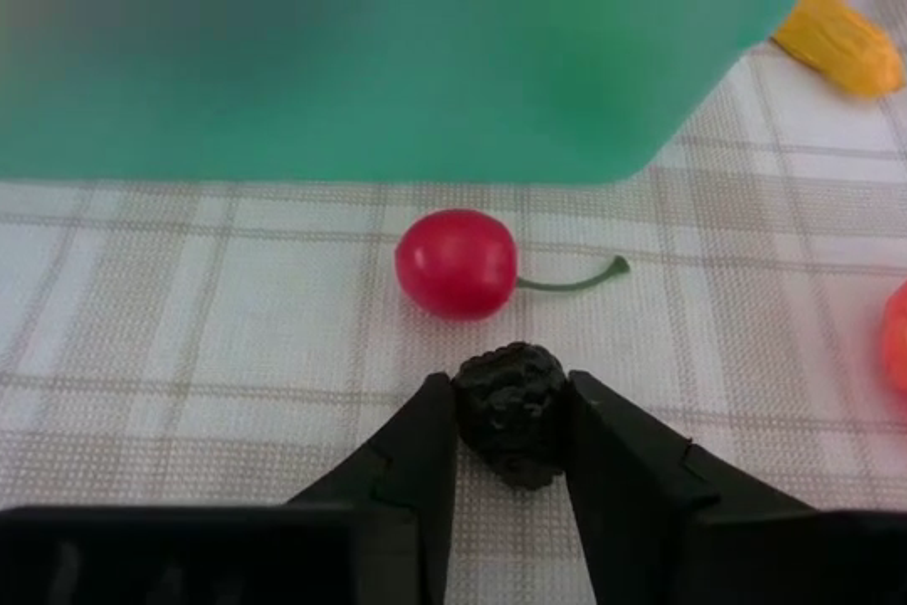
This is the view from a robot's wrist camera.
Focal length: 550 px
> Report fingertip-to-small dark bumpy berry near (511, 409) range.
1.2 centimetres.
